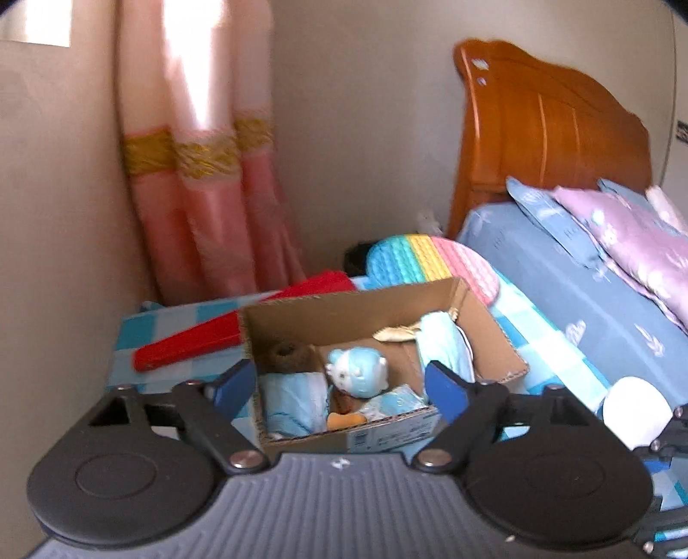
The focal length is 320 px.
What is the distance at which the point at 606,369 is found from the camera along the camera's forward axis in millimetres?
530

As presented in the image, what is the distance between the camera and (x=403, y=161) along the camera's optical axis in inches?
41.50

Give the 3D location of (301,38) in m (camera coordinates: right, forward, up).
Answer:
(-0.112, 0.730, 0.741)

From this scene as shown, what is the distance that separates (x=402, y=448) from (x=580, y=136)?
149.6cm

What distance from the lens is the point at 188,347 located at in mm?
312

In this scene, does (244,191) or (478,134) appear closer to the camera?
(244,191)

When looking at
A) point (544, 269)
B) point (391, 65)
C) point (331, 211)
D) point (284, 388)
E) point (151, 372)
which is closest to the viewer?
point (284, 388)

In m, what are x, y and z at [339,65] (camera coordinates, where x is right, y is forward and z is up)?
(0.000, 0.810, 0.685)

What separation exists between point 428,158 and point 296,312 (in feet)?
3.25

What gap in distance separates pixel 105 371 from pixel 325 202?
2.965ft

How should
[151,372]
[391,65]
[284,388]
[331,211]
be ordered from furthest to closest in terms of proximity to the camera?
1. [331,211]
2. [391,65]
3. [151,372]
4. [284,388]

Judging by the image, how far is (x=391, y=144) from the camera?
1008 millimetres

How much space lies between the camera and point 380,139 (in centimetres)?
98.9

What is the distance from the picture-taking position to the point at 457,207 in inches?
42.27

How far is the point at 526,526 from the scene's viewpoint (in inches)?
1.41

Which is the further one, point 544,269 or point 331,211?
point 331,211

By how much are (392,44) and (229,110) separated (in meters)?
0.79

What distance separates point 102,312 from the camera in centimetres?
29.7

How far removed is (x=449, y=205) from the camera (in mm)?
1213

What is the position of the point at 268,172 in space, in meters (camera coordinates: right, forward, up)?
(-0.116, 0.497, 0.192)

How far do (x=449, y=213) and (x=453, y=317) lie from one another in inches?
40.13

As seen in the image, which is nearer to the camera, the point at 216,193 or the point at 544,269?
the point at 216,193

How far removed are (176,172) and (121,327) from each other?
23.3 cm
